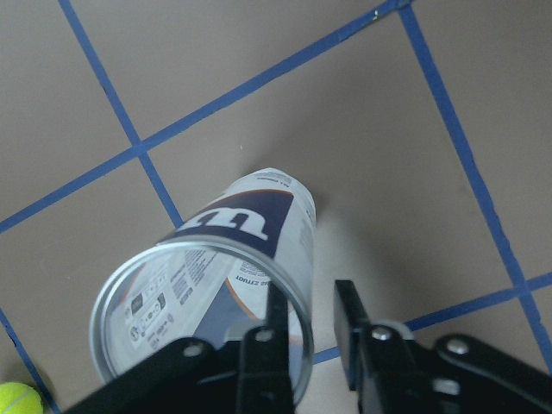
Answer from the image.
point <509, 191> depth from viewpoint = 30.3 centimetres
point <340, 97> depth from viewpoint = 31.3 centimetres
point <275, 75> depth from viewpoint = 31.9 centimetres
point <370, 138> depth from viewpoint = 31.5 centimetres
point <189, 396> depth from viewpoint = 10.0 centimetres
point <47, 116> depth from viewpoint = 36.7 centimetres
